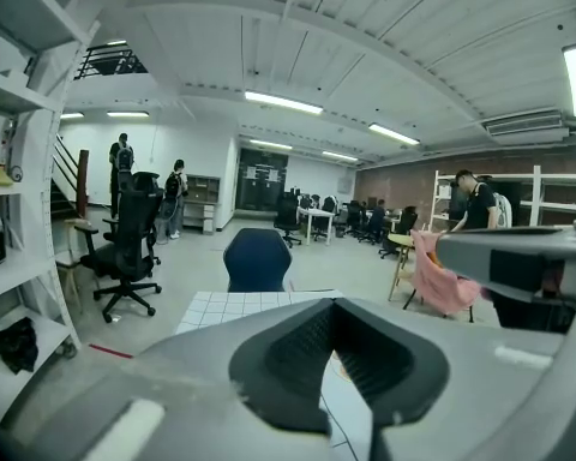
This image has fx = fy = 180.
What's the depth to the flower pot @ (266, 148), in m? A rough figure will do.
no flower pot in this image
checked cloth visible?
yes
